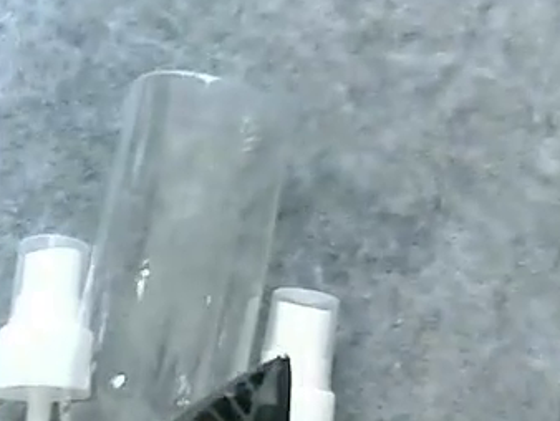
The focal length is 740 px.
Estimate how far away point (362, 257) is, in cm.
21.2
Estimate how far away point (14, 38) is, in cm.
23.9
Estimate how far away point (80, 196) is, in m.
0.223
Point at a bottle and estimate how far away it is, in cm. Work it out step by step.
Position in the image: (181, 249)
Endpoints: (90, 262), (260, 293)
Size in pixels = √((260 − 90)² + (293 − 262)²) = 173 px
Real size ≈ 5.0 cm
Distance from the camera = focal length × real size / size in pixels = 740 × 5.0 / 173 = 21.4 cm
